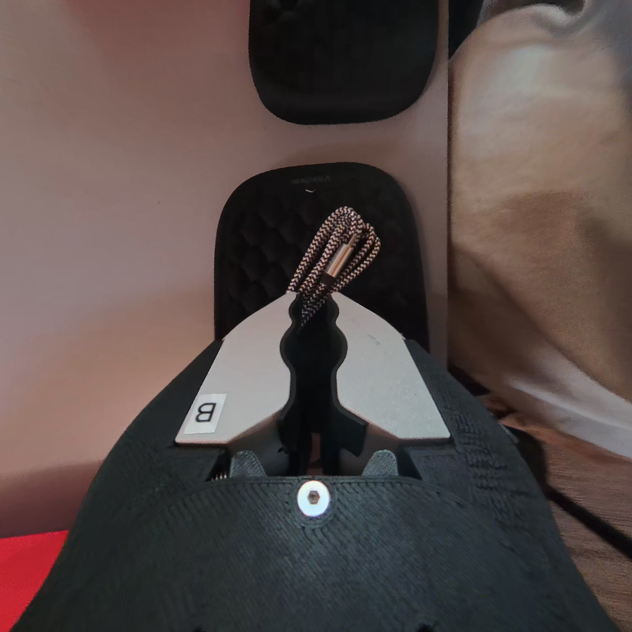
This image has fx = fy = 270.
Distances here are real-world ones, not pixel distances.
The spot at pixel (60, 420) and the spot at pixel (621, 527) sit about 126.4 cm from each other.
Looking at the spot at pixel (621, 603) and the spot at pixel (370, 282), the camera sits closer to the spot at pixel (370, 282).
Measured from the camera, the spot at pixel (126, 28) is 21.0 cm away.
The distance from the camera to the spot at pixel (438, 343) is 16.2 cm.
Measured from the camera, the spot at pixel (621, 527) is 73.0 cm away.
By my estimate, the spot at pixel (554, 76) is 15.4 cm from the camera.
